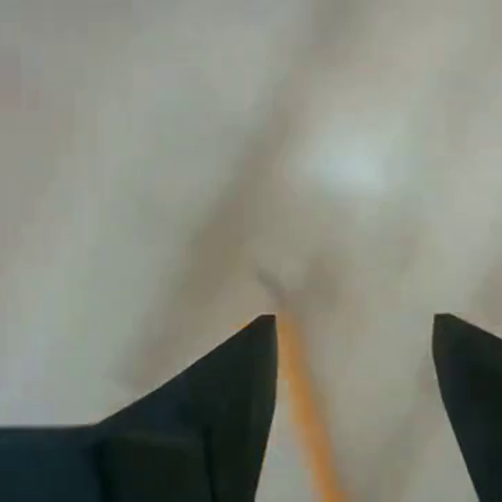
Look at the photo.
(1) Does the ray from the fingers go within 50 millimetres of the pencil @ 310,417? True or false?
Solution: false
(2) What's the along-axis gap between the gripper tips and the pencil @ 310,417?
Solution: 5.3 centimetres
